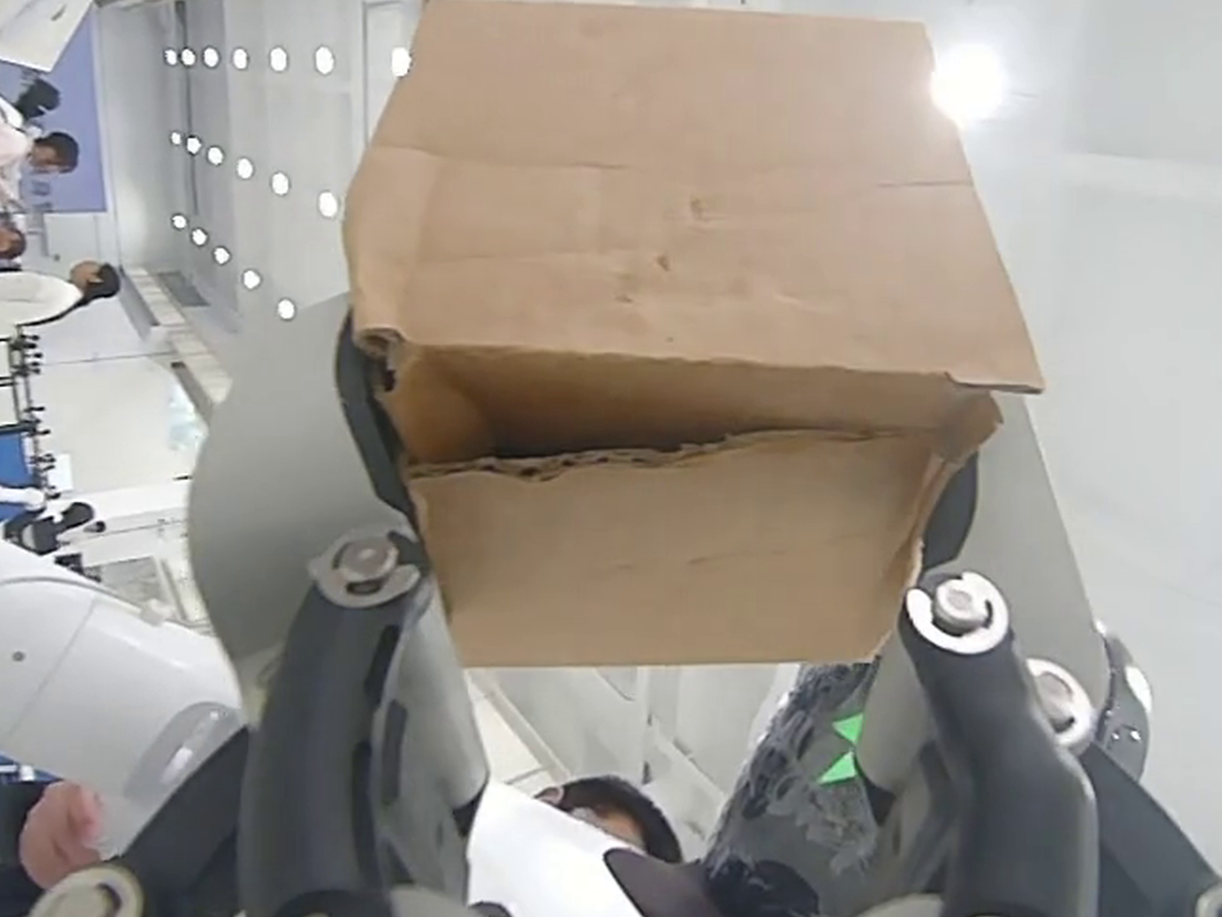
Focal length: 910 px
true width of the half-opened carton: 0.08m
